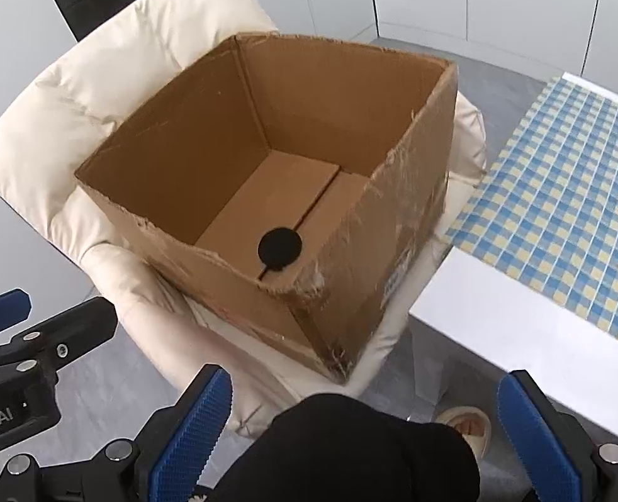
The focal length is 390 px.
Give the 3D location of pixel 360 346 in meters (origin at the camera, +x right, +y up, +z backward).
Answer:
(0.053, -0.100, -0.394)

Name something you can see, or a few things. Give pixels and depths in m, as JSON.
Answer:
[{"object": "open cardboard box", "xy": [360, 273], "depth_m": 0.292}, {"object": "checked tablecloth", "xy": [581, 173], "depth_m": 0.411}, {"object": "white table", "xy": [581, 374], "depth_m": 0.293}, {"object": "cream armchair", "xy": [65, 109], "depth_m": 0.455}]

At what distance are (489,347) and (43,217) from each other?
0.558m

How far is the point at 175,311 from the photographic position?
43.1 centimetres

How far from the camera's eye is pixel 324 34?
4.305 feet

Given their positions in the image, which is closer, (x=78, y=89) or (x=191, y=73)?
(x=191, y=73)

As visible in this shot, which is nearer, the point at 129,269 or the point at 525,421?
the point at 525,421

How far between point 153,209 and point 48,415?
403 mm

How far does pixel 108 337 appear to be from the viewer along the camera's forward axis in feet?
0.494

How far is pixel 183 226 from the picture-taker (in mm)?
517

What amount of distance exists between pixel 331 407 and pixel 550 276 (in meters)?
0.264

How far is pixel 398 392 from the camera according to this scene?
0.772 meters

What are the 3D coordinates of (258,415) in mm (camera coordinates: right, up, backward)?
(-48, -144, -322)

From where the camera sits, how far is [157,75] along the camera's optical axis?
1.753 ft

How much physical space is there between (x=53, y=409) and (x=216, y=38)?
23.70 inches

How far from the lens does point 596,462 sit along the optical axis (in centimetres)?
5.7

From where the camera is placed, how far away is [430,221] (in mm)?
419

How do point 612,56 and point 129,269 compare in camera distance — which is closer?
point 129,269
